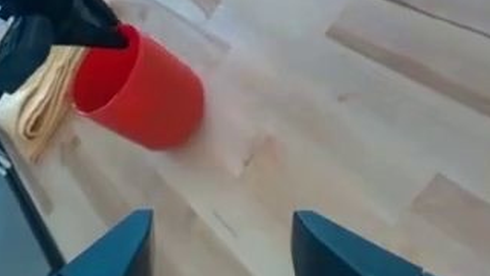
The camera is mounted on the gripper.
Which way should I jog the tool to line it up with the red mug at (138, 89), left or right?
From what I can see, left.
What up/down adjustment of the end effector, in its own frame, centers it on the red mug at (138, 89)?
You'd move 0.042 metres down.
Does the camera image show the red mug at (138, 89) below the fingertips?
No.
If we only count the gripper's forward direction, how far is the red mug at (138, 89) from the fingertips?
About 0.293 metres.
